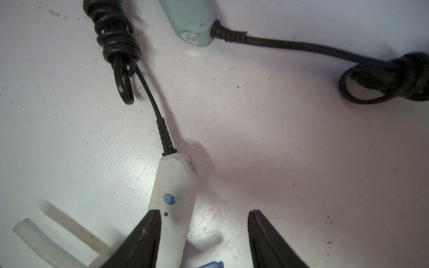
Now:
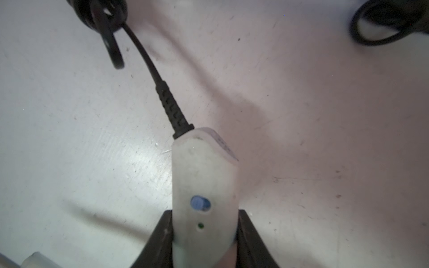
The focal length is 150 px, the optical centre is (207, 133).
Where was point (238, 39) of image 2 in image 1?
[238, 87]
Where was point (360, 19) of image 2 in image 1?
[348, 80]
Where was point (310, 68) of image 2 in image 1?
[303, 117]
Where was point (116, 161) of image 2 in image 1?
[118, 186]
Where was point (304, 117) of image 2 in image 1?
[296, 161]
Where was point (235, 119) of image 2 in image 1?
[230, 157]
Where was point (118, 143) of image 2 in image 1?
[122, 169]
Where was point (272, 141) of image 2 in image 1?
[265, 181]
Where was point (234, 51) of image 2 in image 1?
[233, 96]
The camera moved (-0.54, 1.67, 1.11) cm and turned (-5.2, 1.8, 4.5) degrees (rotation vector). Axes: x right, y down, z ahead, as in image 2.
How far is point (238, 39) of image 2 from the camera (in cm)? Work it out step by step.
Same point in image 1: (238, 87)
Lens distortion: small, but non-square pixels can throw off triangulation
Estimated depth ≈ 11.8 cm
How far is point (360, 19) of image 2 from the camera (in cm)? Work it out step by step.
Same point in image 1: (348, 80)
Lens distortion: small, but non-square pixels can throw off triangulation
Estimated depth ≈ 11.5 cm
